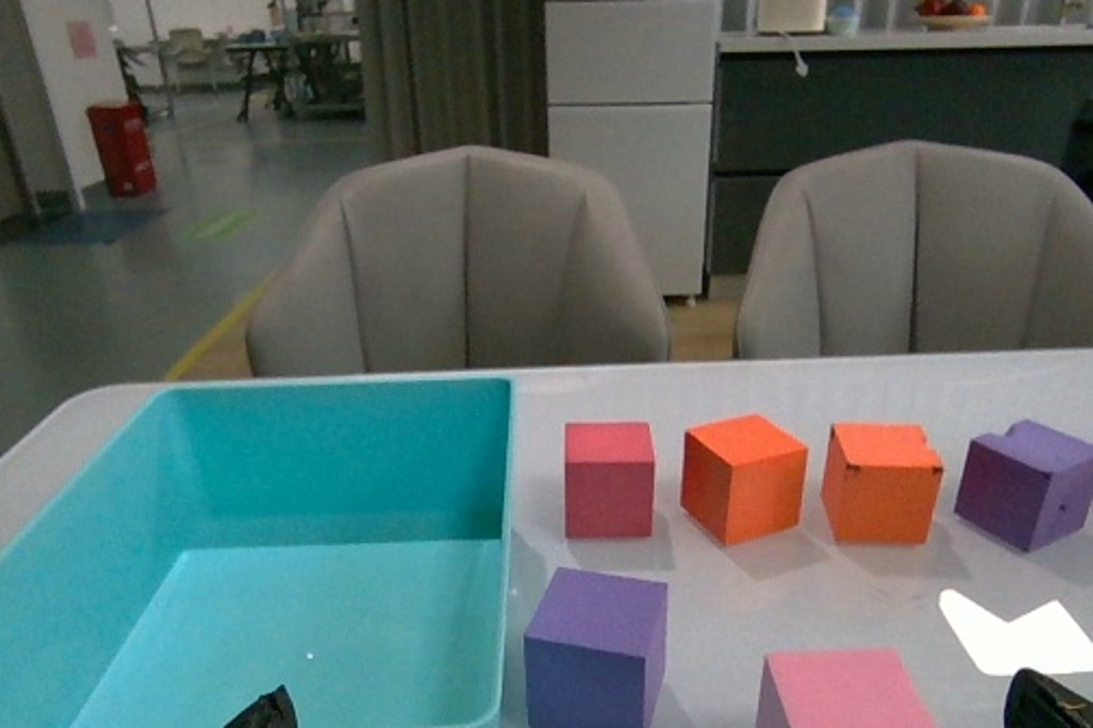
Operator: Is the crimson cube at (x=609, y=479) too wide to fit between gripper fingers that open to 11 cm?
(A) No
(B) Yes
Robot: (A) No
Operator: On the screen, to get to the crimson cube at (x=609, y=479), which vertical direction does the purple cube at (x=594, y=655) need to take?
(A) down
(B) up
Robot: (B) up
